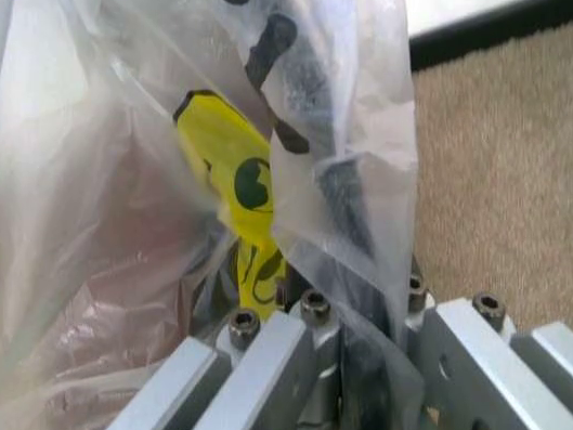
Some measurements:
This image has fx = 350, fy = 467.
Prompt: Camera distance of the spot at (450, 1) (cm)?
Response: 44.1 cm, roughly.

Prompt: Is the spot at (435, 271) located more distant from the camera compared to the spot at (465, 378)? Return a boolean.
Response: true

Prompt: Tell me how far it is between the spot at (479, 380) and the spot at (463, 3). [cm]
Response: Best guess: 47.9 cm.

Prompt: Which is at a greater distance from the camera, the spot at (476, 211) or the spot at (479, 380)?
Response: the spot at (476, 211)

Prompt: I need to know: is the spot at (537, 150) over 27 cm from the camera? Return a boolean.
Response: true

